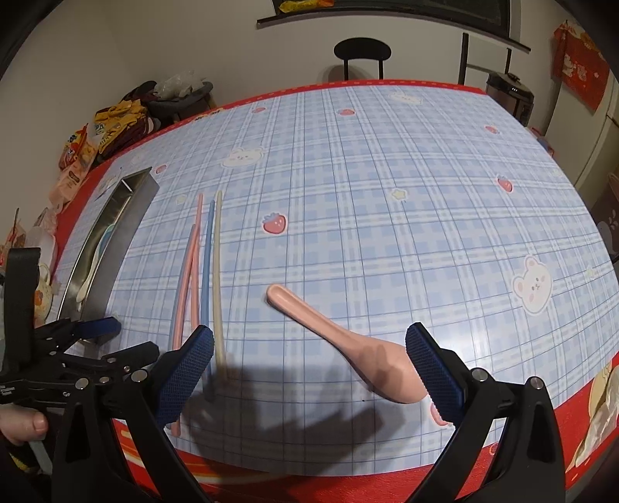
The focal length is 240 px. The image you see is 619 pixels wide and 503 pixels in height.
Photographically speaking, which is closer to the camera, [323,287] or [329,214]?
[323,287]

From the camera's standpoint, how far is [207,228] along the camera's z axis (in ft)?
0.844

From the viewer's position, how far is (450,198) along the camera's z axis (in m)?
0.221

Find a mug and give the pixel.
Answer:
[43, 294]

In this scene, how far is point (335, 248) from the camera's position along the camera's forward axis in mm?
216

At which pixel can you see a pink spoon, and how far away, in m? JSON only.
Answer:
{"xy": [348, 348], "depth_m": 0.161}

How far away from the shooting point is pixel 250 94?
40.36 inches

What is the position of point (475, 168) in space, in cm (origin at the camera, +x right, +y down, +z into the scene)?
(21.8, -11.6, 23.8)

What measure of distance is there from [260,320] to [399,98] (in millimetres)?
443

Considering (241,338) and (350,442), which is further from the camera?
(241,338)

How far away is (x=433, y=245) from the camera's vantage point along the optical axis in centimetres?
19.8

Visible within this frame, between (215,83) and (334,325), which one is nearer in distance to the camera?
(334,325)

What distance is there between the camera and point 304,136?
31.9 centimetres

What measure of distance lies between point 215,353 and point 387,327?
0.473 feet

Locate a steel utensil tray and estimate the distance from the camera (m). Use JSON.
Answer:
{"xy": [128, 228], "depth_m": 0.271}

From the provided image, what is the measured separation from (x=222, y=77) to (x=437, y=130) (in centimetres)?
116.3

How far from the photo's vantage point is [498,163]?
238mm

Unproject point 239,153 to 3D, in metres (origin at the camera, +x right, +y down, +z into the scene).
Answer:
(-0.104, -0.159, 0.328)

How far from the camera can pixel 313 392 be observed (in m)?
0.156

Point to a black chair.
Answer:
(362, 54)

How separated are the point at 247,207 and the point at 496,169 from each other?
0.333 metres
